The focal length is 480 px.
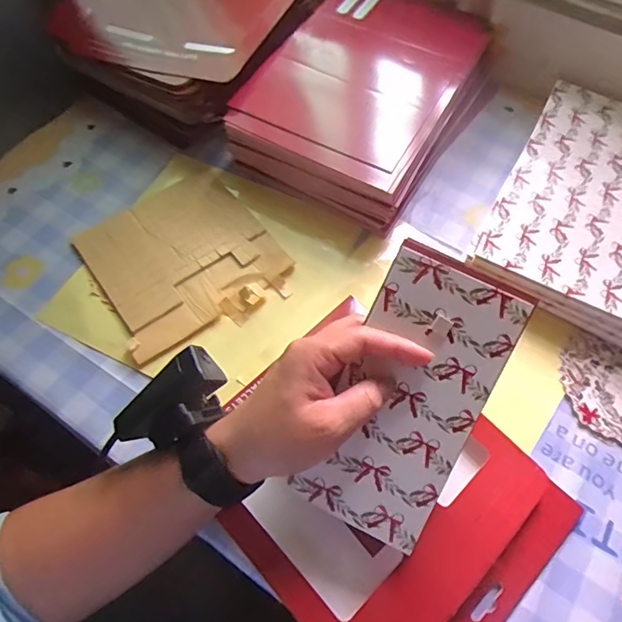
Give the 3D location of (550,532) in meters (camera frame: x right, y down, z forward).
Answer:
(0.168, 0.155, 0.334)

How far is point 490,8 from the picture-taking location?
0.529m

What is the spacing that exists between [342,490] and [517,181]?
1.070 feet

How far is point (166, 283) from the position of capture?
424 mm

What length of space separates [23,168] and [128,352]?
0.242 metres

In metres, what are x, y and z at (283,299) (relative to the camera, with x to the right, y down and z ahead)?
(-0.024, -0.010, 0.424)

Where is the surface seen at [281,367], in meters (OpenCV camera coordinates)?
(-0.017, 0.033, 0.283)

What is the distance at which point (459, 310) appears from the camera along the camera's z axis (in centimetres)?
29.6

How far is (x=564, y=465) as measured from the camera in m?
0.362

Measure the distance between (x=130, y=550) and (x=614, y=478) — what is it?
0.346 meters

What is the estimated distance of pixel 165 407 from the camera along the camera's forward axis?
0.952 feet

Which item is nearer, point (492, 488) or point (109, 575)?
point (109, 575)

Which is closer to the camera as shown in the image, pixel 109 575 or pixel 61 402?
pixel 109 575

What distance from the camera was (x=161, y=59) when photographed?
0.484 metres

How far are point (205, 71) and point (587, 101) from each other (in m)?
0.402

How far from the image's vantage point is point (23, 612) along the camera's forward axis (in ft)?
0.934

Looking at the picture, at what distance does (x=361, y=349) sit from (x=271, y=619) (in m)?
0.358

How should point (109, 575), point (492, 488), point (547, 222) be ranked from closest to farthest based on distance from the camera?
1. point (109, 575)
2. point (492, 488)
3. point (547, 222)

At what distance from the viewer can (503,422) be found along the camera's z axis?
1.223 ft

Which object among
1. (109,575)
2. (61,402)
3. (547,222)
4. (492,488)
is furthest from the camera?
(547,222)

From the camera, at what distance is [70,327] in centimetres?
40.7

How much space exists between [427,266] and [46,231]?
0.367 m

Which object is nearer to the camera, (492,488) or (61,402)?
(492,488)
